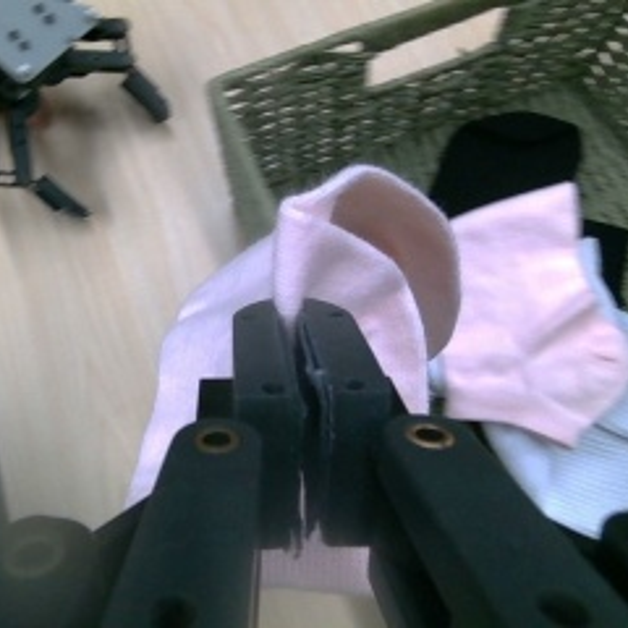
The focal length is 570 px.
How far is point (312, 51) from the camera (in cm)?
28.2
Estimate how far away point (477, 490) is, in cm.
6.1
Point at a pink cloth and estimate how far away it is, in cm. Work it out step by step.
Pixel: (537, 357)
Edges: (482, 208), (560, 443)
Size in the image = √((560 − 482)² + (443 − 208)²) = 248 px
Physical size ≈ 12.9 cm
Distance = focal length × physical size ÷ size in the image = 570 × 12.9 ÷ 248 = 29.6 cm
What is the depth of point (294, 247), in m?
0.118
